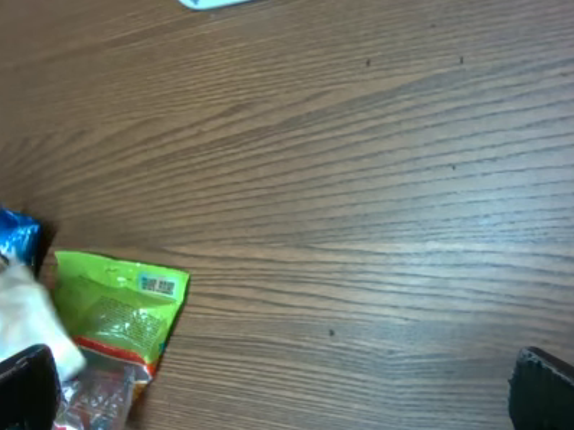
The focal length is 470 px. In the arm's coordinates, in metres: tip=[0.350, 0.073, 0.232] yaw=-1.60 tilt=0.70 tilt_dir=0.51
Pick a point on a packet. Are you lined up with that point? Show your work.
Packet: pixel (117, 297)
Spot straight below the gripper: (423, 304)
Error right in the picture ≈ -0.252 m
Error up in the picture ≈ -0.002 m
Picture right, in the arm's axes = (cos(yaw), sin(yaw)) = (cos(-1.60), sin(-1.60)) = (-0.029, -1.000)
Picture up, in the arm's axes = (-sin(yaw), cos(yaw)) = (1.000, -0.029)
Move = error right × picture right + error up × picture up = -0.252 × (-0.029, -1.000) + (-0.002) × (1.000, -0.029) = (0.005, 0.252) m
New position = tip + move = (0.350, 0.073) + (0.005, 0.252) = (0.355, 0.325) m
Distance to move = √(0.005² + 0.252²) = 0.252 m
Lined up (within 0.02 m)? 0.252 ≥ 0.02, so no
